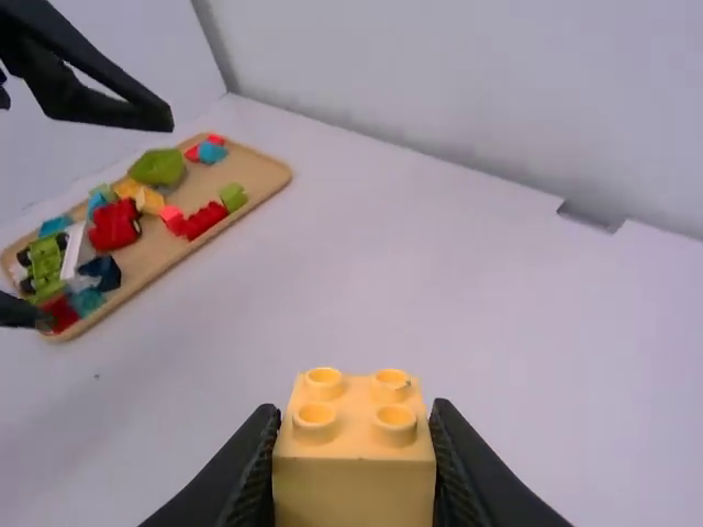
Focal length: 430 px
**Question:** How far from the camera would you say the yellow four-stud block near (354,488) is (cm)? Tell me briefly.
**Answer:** Roughly 8.3 centimeters.

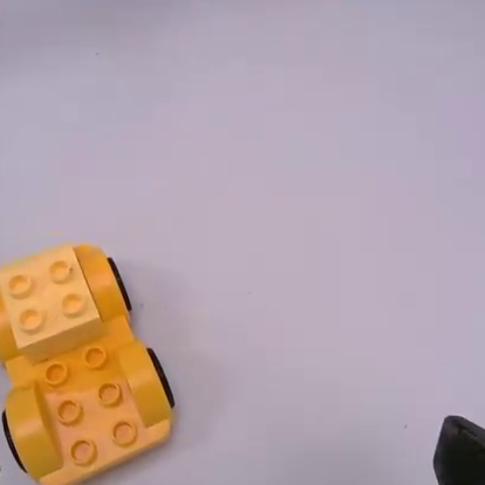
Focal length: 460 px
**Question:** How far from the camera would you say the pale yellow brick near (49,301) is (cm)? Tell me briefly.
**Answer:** Roughly 17.5 centimeters.

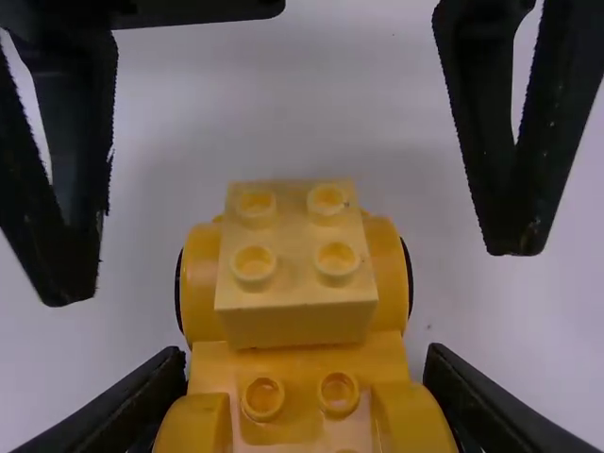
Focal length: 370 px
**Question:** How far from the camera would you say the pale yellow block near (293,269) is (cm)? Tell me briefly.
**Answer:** Roughly 7.6 centimeters.

